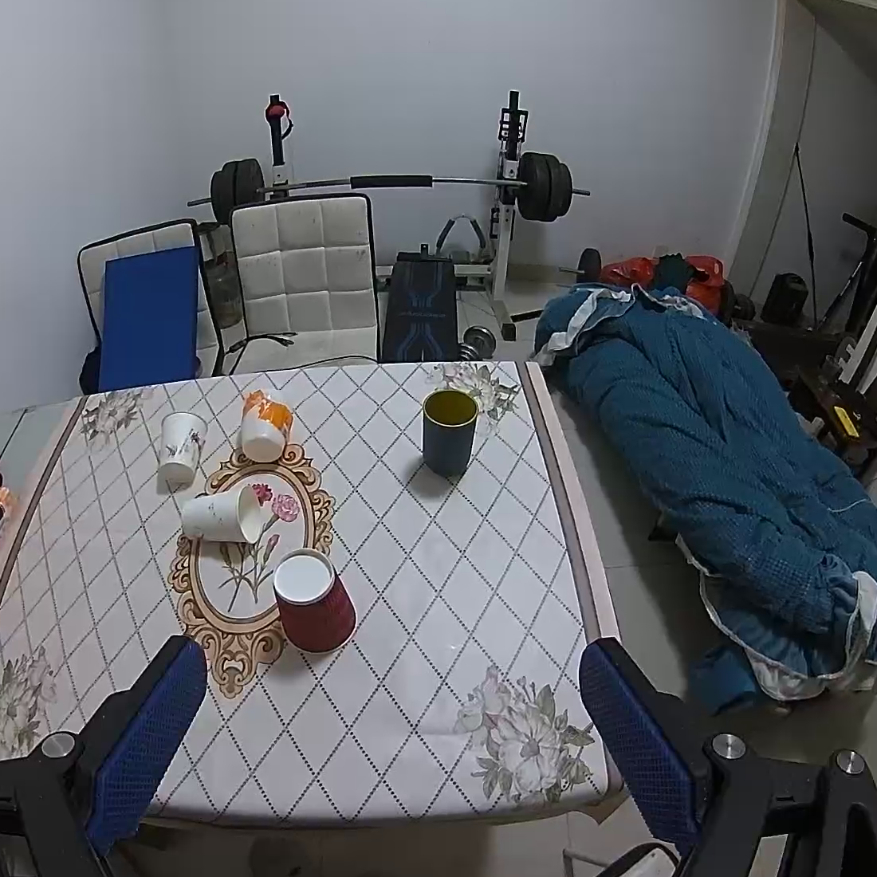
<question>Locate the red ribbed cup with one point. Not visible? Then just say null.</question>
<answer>(314, 601)</answer>
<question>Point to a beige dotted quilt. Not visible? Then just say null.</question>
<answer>null</answer>
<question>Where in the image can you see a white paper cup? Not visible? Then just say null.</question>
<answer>(223, 515)</answer>
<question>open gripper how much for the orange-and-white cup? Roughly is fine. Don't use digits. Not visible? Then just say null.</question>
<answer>Seven centimetres.</answer>
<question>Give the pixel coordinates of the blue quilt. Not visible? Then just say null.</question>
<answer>(729, 489)</answer>
